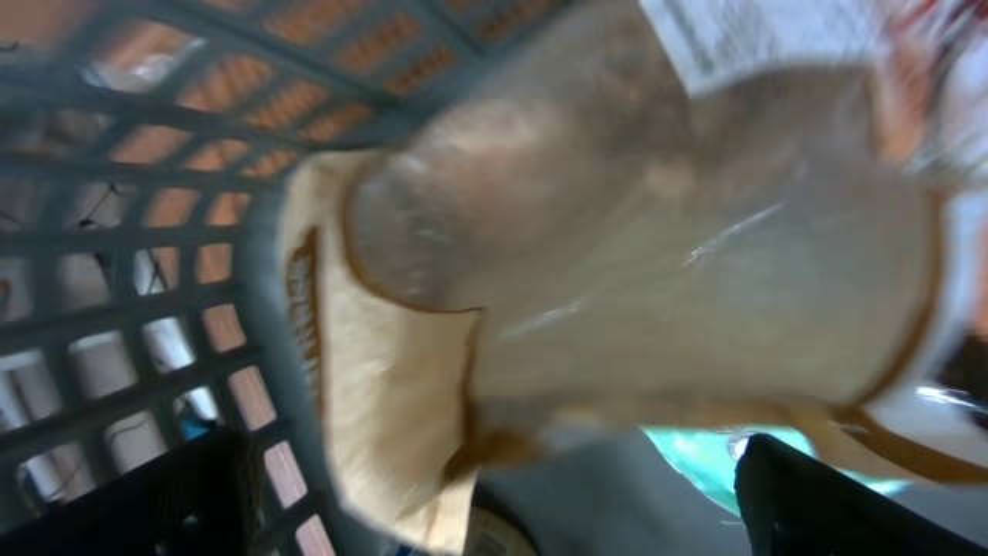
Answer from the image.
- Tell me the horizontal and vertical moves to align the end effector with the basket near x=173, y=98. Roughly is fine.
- 8 centimeters left, 6 centimeters up
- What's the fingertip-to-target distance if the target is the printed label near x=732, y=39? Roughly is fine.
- 14 centimeters
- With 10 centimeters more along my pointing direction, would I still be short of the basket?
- Nope
